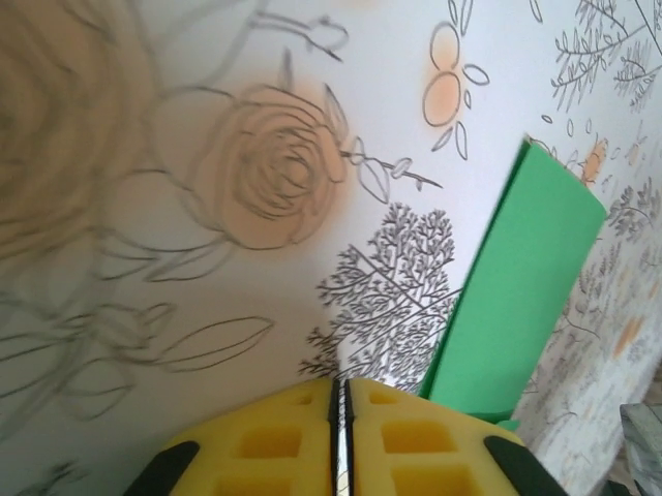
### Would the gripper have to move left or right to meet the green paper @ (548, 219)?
Right for the green paper @ (548, 219).

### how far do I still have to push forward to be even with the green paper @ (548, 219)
Roughly 2.5 in.

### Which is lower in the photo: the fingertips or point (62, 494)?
Point (62, 494) is lower in the photo.

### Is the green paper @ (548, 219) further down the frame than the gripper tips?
No.

